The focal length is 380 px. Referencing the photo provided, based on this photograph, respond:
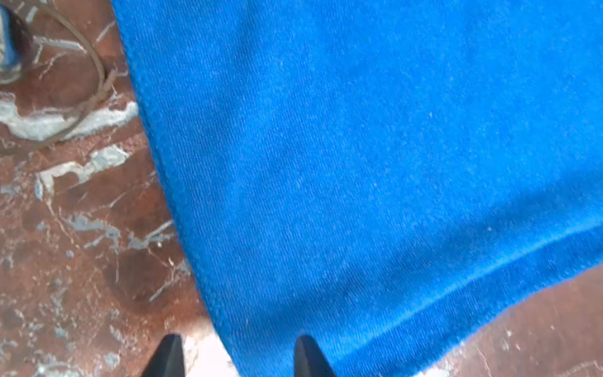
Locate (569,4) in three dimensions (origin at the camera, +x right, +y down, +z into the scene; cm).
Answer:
(12.2, -8.1, 19.0)

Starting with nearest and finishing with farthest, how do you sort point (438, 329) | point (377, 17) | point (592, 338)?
point (377, 17)
point (438, 329)
point (592, 338)

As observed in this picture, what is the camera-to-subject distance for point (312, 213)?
0.518ft

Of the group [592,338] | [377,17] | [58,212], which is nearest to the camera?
[58,212]

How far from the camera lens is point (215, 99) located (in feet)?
0.476

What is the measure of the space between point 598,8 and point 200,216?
205mm

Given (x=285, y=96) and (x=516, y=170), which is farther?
(x=516, y=170)

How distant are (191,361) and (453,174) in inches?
5.19

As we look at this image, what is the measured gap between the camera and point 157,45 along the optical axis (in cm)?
13.9

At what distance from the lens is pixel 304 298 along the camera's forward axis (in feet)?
0.515

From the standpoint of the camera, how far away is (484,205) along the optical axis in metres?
0.182

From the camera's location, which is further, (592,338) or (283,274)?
(592,338)

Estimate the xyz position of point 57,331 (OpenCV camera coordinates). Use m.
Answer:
(-0.094, 0.052, 0.138)

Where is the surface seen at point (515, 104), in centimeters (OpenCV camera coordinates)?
(9.3, -3.6, 18.3)

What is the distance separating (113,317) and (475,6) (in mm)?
196

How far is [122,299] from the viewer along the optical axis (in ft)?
0.475

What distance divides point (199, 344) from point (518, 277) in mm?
144

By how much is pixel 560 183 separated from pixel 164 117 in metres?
0.179

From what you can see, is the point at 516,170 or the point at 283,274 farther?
the point at 516,170

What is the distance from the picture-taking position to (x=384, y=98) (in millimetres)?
163

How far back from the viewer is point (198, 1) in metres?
0.142

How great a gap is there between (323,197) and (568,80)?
5.04 inches

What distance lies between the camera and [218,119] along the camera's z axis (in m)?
0.146
